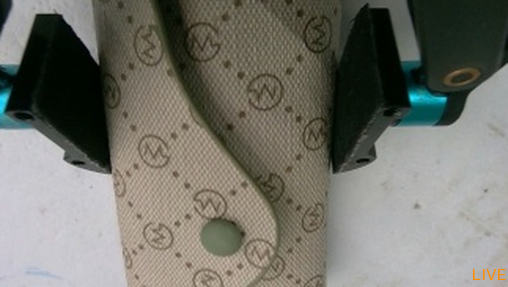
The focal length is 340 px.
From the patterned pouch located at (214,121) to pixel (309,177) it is 2.8 centimetres.
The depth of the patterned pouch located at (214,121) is 7.7 centimetres.
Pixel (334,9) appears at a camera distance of 7.7 centimetres.
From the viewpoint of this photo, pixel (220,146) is 7.7 centimetres away.
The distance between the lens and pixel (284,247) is 9.0 centimetres.
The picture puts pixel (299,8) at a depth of 7.2 centimetres.
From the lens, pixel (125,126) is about 8.2 centimetres away.
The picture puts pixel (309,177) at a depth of 8.6 centimetres.
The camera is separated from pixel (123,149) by 8.5 centimetres.
